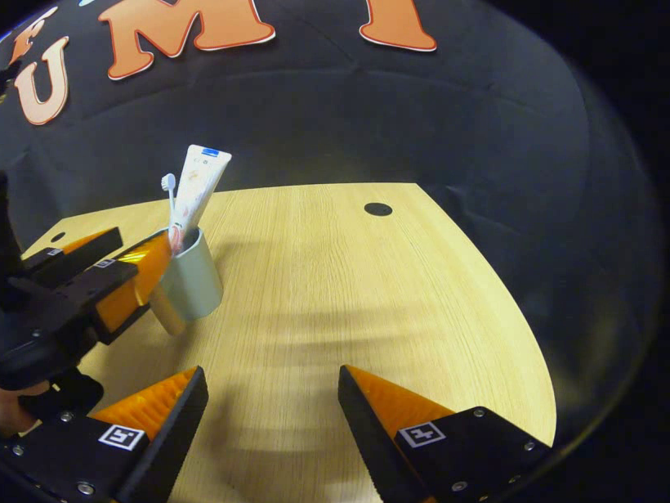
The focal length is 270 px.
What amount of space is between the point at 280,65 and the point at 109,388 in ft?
2.038

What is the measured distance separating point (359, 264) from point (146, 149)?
53.1 centimetres

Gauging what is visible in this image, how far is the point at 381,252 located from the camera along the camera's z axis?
39.6 centimetres

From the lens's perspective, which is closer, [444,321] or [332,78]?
[444,321]

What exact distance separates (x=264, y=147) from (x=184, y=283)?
38.7 centimetres

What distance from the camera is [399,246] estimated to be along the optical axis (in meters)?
0.411

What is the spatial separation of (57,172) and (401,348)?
0.917m

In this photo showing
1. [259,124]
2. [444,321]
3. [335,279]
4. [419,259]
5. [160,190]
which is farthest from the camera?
[160,190]

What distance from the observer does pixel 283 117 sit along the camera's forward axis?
453 mm

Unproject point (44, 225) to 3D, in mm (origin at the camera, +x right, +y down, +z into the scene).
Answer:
(-894, -118, 434)

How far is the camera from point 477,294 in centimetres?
32.7

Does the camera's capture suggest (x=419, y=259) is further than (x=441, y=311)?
Yes

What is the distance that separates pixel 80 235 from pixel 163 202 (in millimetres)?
251

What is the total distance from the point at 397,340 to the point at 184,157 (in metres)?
0.567

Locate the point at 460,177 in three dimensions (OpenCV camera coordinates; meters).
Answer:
(0.324, -0.205, 0.580)

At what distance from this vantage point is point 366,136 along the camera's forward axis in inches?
19.93

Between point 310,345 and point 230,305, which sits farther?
point 230,305

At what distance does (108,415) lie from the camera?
2.32 inches

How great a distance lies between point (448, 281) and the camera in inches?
13.65

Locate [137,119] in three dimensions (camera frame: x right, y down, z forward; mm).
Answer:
(-391, -339, 374)

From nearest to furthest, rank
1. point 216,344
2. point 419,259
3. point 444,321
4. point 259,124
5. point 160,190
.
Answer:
1. point 216,344
2. point 444,321
3. point 419,259
4. point 259,124
5. point 160,190

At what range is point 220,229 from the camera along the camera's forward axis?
0.437 meters

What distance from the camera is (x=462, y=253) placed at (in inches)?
15.93
